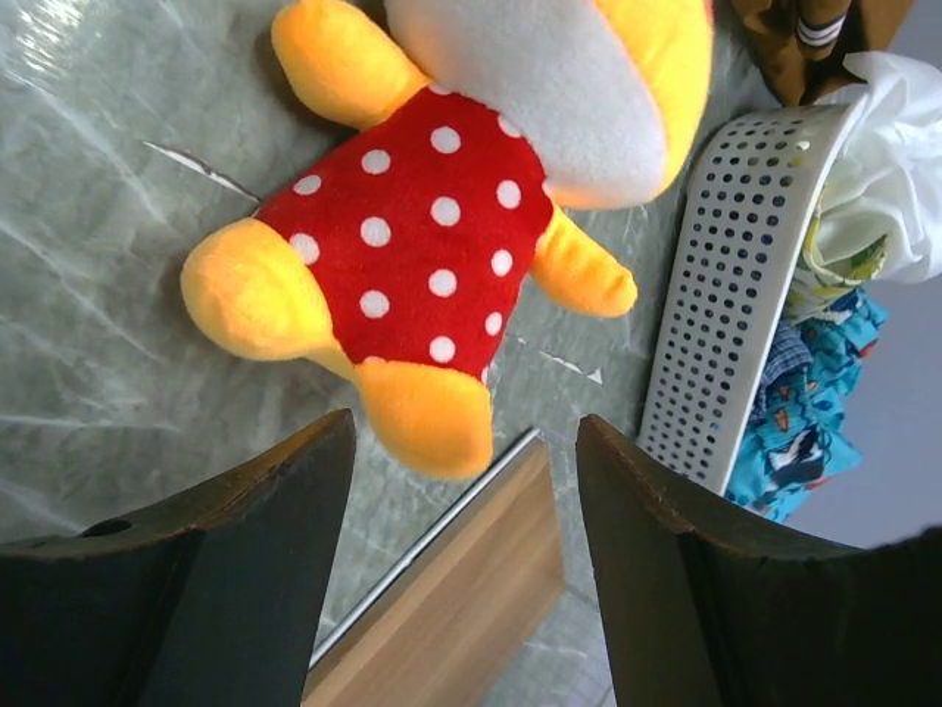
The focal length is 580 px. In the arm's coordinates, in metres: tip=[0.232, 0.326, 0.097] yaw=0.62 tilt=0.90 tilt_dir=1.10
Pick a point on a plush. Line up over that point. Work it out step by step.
Plush: pixel (502, 114)
Where the gripper would land: (402, 389)
Error right in the picture ≈ 0.047 m
Error up in the picture ≈ 0.068 m
Picture right, in the arm's axes = (cos(yaw), sin(yaw)) = (cos(0.62), sin(0.62)) = (0.814, 0.581)
Picture up, in the arm's axes = (-sin(yaw), cos(yaw)) = (-0.581, 0.814)
Move = error right × picture right + error up × picture up = 0.047 × (0.814, 0.581) + 0.068 × (-0.581, 0.814) = (-0.001, 0.083) m
New position = tip + move = (0.232, 0.326) + (-0.001, 0.083) = (0.231, 0.409) m
Length of the move = √((-0.001)² + 0.083²) = 0.083 m
Already lined up (within 0.02 m)? 0.083 ≥ 0.02, so no
